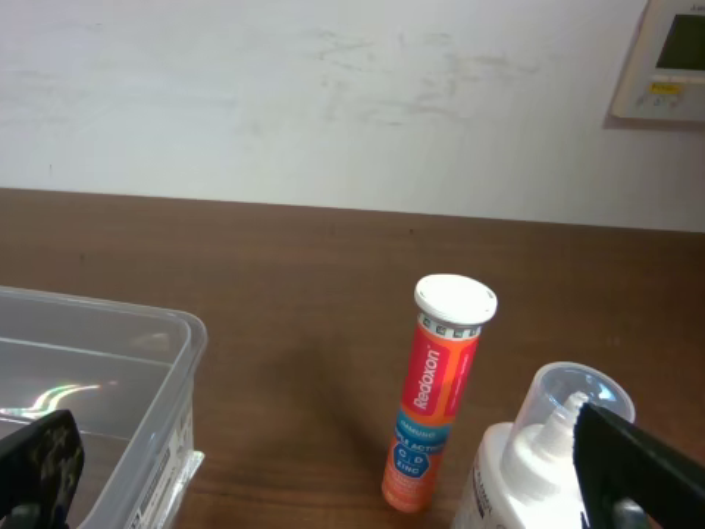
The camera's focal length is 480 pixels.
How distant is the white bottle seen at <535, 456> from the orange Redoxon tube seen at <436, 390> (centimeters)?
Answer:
5.5 centimeters
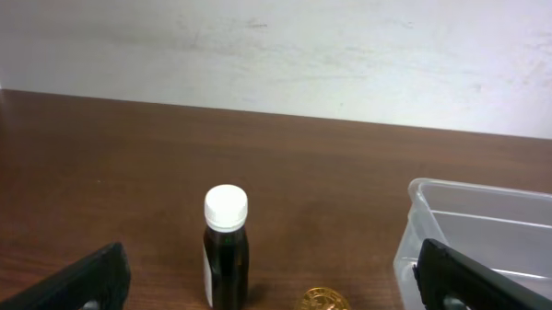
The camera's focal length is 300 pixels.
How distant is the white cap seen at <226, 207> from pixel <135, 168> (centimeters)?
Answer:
26.7 centimeters
